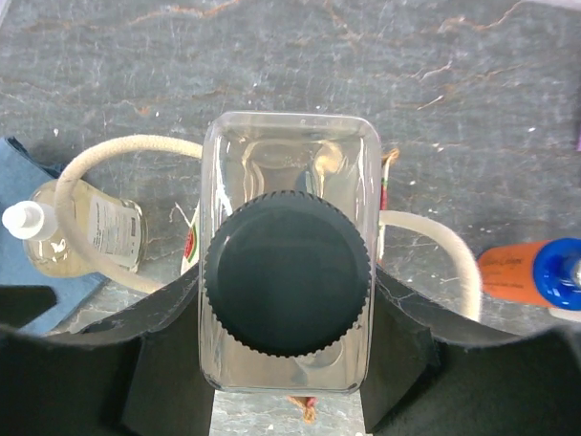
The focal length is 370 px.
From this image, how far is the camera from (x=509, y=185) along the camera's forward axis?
0.425m

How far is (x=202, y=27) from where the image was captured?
49.7 centimetres

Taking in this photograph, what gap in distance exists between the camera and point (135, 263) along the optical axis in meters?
0.442

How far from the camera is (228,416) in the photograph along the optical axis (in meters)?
0.424

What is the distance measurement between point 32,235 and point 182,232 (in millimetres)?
185

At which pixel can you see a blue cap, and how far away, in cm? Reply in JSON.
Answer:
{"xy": [559, 266], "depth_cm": 27.8}

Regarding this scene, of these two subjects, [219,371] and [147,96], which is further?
[147,96]

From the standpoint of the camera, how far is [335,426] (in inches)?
16.13

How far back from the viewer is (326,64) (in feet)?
1.542

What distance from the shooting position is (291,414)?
1.367 feet

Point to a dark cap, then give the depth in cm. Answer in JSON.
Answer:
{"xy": [287, 284], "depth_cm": 8.8}

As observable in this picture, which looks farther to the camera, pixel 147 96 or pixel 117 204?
pixel 147 96

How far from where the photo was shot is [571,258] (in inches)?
10.75

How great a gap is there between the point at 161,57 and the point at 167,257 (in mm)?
267

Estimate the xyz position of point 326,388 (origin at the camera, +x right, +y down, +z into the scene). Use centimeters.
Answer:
(1.1, 5.1, 11.2)

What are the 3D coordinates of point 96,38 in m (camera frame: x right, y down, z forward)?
(-0.270, -0.248, 0.513)

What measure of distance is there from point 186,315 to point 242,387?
35 mm

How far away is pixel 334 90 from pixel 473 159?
185mm

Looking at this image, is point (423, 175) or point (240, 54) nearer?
point (423, 175)
